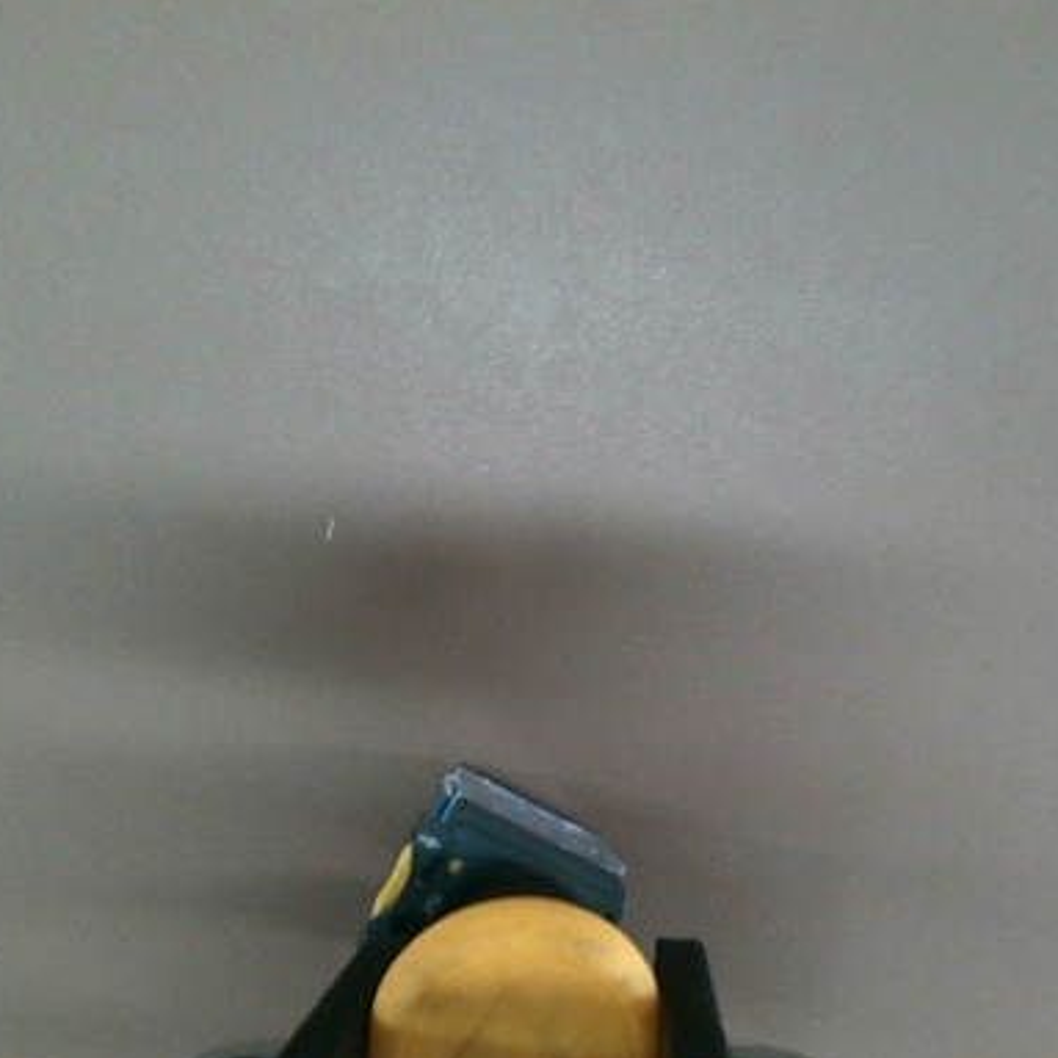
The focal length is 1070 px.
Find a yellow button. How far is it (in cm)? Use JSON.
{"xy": [517, 1017], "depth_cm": 13.1}
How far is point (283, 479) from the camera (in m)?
0.199
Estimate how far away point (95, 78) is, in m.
0.187
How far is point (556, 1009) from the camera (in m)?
0.131
